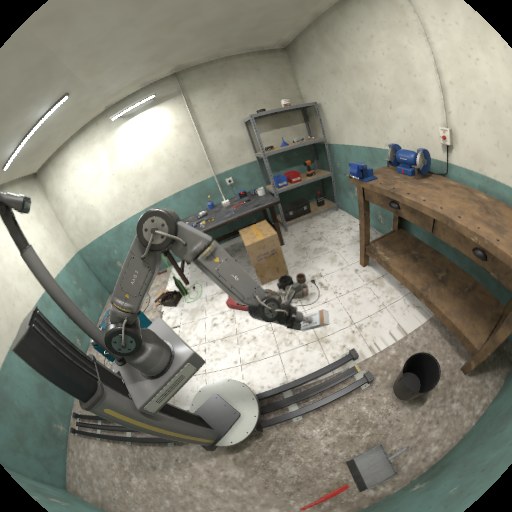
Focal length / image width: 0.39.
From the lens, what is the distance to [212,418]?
822mm

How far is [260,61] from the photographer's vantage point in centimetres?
175.5

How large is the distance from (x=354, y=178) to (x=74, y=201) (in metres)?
3.532

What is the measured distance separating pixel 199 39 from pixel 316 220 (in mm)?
2717

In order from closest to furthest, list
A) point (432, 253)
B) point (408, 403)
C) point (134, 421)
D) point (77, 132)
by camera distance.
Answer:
point (134, 421) < point (408, 403) < point (432, 253) < point (77, 132)

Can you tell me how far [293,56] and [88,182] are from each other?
3.334 m

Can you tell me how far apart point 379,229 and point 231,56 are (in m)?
2.941

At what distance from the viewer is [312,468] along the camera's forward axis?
0.608 meters

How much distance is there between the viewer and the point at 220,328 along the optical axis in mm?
1698

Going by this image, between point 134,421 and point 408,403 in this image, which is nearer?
point 134,421

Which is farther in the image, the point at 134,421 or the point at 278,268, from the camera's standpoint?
the point at 278,268

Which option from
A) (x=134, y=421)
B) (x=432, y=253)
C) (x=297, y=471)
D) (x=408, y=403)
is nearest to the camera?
(x=134, y=421)

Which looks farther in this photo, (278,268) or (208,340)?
(278,268)

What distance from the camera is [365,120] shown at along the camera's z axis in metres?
1.426

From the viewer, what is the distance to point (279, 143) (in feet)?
8.033

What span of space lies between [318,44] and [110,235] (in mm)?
3738

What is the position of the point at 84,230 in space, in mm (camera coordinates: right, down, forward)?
(-2679, -398, 2271)

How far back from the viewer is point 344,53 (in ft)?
3.413

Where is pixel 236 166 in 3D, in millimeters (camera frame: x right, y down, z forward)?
(-263, -1209, 2489)

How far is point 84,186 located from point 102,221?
2.023 ft

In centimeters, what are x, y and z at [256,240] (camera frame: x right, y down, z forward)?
(0.4, -13.6, 173.8)

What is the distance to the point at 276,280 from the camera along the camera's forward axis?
1991 millimetres

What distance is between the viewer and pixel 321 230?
2.463 meters
